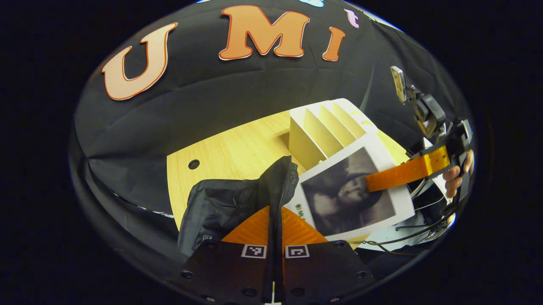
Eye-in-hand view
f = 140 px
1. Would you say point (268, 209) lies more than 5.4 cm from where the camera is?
yes
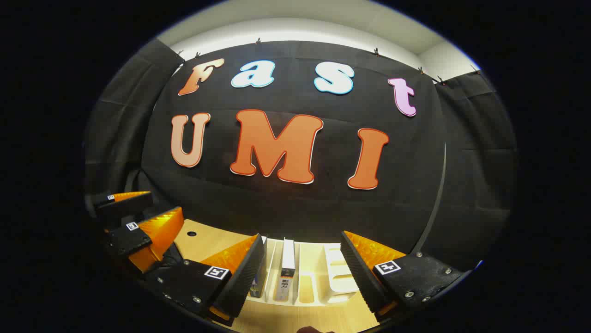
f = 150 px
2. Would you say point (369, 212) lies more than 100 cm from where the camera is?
no
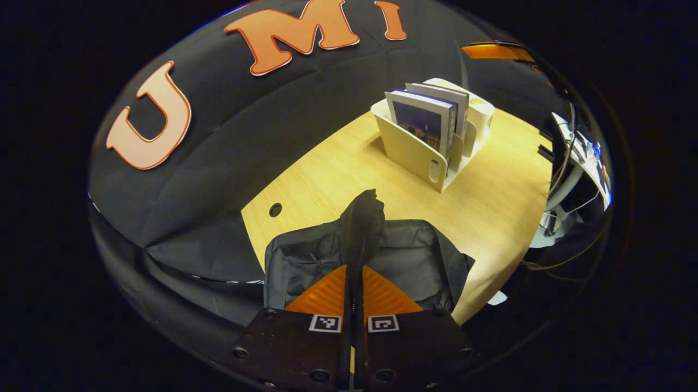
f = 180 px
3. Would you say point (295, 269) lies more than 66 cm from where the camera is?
no
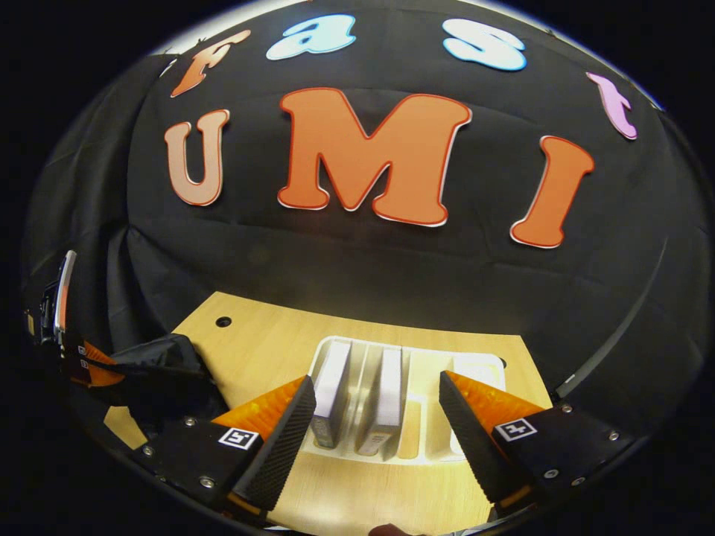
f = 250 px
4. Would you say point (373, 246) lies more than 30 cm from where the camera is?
yes
